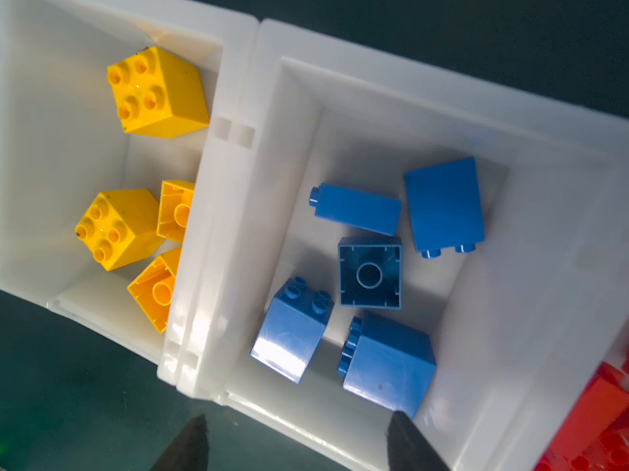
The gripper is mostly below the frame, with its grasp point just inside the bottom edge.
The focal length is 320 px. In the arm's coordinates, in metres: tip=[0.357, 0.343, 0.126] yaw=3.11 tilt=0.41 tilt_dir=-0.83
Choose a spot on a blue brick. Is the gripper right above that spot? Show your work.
Blue brick: at (442, 189)
Where the gripper would land: (330, 325)
Error right in the image: about 0.051 m
Error up in the image: about 0.066 m
Image right, in the arm's axes = (cos(yaw), sin(yaw)) = (cos(3.11), sin(3.11)) = (-1.000, 0.032)
Image up, in the arm's axes = (-sin(yaw), cos(yaw)) = (-0.032, -1.000)
Move = error right * image right + error up * image up = 0.051 * (-1.000, 0.032) + 0.066 * (-0.032, -1.000) = (-0.053, -0.064) m
Target = tip + move = (0.357, 0.343) + (-0.053, -0.064) = (0.304, 0.279) m
Distance to move = sqrt((-0.053)^2 + (-0.064)^2) = 0.083 m
Lined up (within 0.02 m)? 0.083 >= 0.02, so no
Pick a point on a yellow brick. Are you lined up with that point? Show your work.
Yellow brick: at (156, 85)
Where the gripper would land: (330, 325)
Error right in the image: about -0.087 m
Error up in the image: about 0.113 m
Image right, in the arm's axes = (cos(yaw), sin(yaw)) = (cos(3.11), sin(3.11)) = (-1.000, 0.032)
Image up, in the arm's axes = (-sin(yaw), cos(yaw)) = (-0.032, -1.000)
Move = error right * image right + error up * image up = -0.087 * (-1.000, 0.032) + 0.113 * (-0.032, -1.000) = (0.083, -0.116) m
Target = tip + move = (0.357, 0.343) + (0.083, -0.116) = (0.440, 0.227) m
Distance to move = sqrt(0.083^2 + (-0.116)^2) = 0.143 m
Lined up (within 0.02 m)? 0.143 >= 0.02, so no
